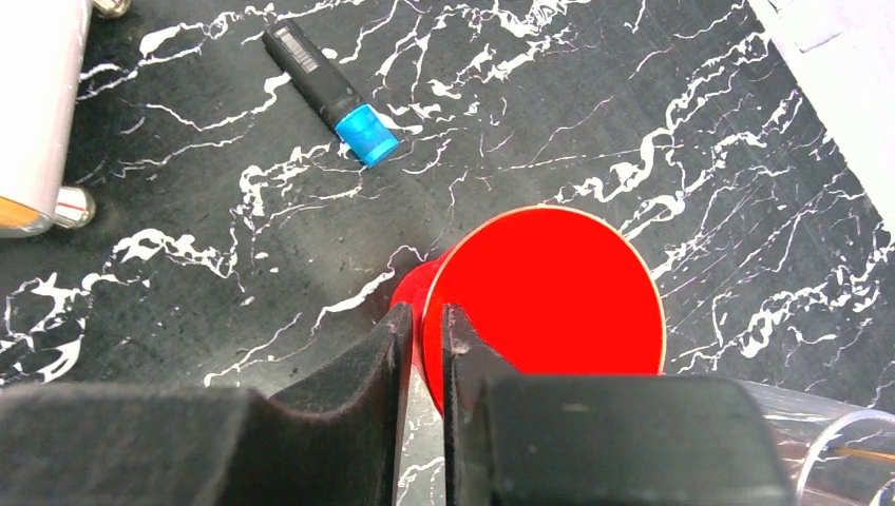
Q1. To make more packing room between the gripper and the blue cap near (362,131), which direction should the blue cap near (362,131) be pushed, as seen from the camera, left or right?
[A] left [B] right
A1. A

Q2. To make more packing room between the gripper and the blue cap near (362,131), which direction should the blue cap near (362,131) be pushed, as seen from the camera, right or left?
[A] right [B] left
A2. B

